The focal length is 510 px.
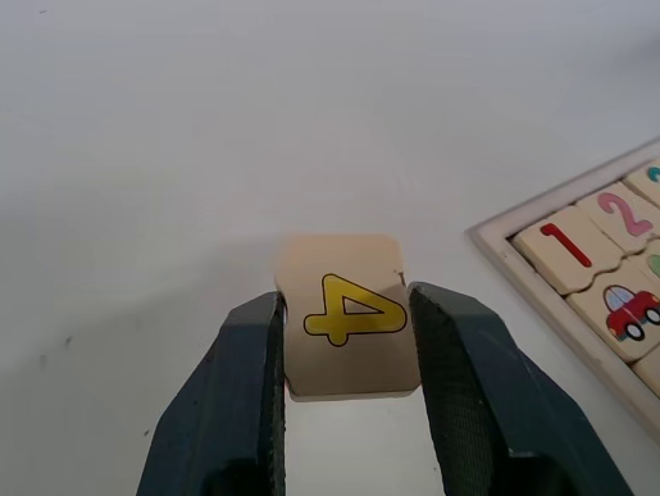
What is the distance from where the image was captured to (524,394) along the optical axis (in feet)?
0.214

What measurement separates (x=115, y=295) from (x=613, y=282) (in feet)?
0.543

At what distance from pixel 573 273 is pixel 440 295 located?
0.352ft

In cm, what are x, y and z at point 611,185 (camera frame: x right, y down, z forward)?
(12.0, -2.7, 22.1)

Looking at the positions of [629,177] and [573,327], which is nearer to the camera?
[573,327]

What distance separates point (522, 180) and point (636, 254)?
5.0 centimetres

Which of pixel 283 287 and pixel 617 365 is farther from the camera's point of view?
pixel 617 365

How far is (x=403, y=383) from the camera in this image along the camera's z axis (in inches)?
3.84

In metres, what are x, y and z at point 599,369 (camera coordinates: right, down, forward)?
(0.084, 0.038, 0.162)

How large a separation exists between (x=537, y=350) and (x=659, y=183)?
4.45 inches

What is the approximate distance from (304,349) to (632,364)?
0.122m

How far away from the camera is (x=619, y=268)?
0.611ft

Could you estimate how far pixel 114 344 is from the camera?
0.438 ft

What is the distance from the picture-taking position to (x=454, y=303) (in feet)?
0.286

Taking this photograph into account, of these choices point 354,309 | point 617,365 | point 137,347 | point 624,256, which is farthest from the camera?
point 624,256

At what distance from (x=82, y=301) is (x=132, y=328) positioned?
1.7cm

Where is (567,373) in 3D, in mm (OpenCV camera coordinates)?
(74, 39, 161)

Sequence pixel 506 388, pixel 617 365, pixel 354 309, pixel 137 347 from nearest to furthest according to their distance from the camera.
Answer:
pixel 506 388
pixel 354 309
pixel 137 347
pixel 617 365

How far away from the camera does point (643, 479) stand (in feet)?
0.479

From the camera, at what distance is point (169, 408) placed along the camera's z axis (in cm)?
6.5

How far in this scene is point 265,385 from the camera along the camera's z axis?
0.219 ft

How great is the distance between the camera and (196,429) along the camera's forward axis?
0.062 metres

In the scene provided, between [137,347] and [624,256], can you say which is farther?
[624,256]
